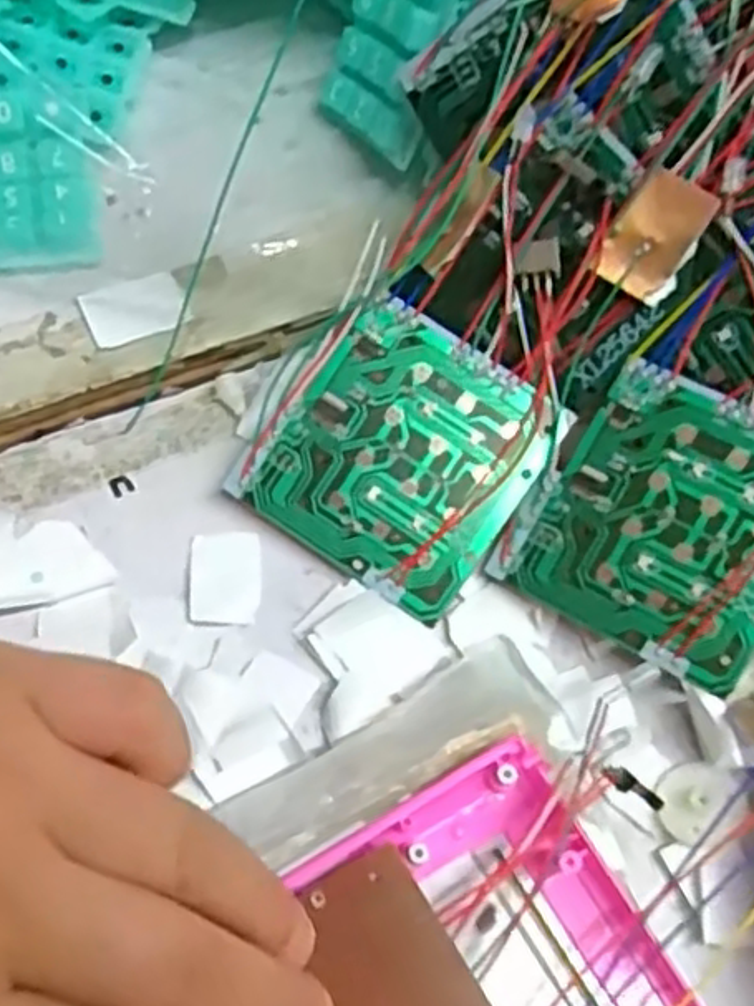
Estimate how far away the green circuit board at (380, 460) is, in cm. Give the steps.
Opposite edges: (470, 345), (327, 561)
Physical size ≈ 7.5 cm
Size in pixels = √((470 - 327)² + (561 - 345)²) = 259 px
Focal length ≈ 1000 px
Depth = focal length · physical size / size in pixels = 1000 · 7.5 / 259 = 29.0 cm
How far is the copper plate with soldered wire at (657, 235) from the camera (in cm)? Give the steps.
Opposite edges: (691, 181), (623, 292)
Physical size ≈ 3.5 cm
Size in pixels = √((691 - 623)² + (292 - 181)²) = 130 px
Depth = focal length · physical size / size in pixels = 1000 · 3.5 / 130 = 26.9 cm
